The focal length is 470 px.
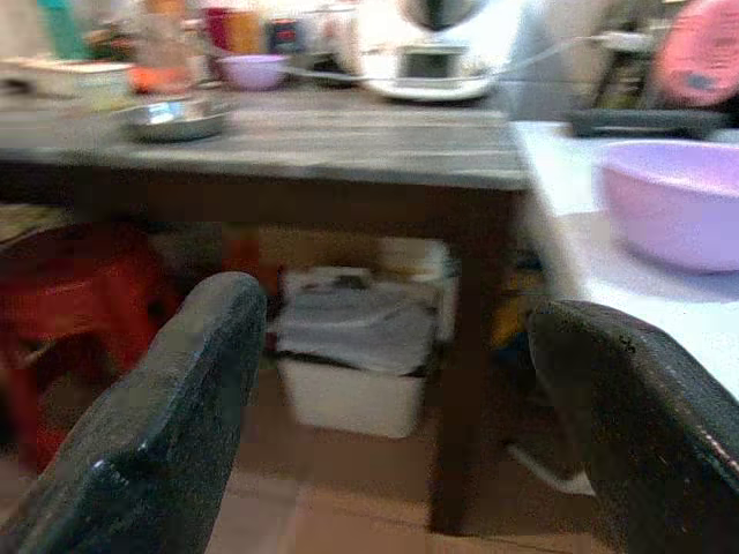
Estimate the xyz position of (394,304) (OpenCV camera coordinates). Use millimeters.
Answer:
(45, 65, 1087)

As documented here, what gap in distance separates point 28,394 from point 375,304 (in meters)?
0.74

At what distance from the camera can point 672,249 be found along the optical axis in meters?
0.29

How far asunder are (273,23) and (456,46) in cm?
48.0

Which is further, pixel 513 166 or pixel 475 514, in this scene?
pixel 475 514

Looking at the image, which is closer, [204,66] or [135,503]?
[135,503]

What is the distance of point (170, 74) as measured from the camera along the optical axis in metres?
1.03

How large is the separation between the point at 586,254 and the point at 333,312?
30.30 inches

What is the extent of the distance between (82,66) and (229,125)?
435 mm

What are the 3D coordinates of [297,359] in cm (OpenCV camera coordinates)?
(-16.9, 18.2, 102.0)

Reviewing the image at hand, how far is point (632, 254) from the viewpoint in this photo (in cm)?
34.4

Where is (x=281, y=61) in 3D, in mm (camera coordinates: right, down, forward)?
(-204, -465, 1015)

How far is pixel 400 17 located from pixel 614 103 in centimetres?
45.3

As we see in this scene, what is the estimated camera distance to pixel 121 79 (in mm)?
922

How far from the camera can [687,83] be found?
2.291 feet

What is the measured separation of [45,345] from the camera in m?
1.11

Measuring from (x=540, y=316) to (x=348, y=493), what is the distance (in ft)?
3.25

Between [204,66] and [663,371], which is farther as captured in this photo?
[204,66]

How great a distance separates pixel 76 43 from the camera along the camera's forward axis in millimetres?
1080

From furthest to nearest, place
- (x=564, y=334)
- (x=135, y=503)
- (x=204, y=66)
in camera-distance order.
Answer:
(x=204, y=66)
(x=564, y=334)
(x=135, y=503)

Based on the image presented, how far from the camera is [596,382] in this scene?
3.17 inches

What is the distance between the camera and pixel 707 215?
264mm

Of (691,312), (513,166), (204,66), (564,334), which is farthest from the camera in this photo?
(204,66)
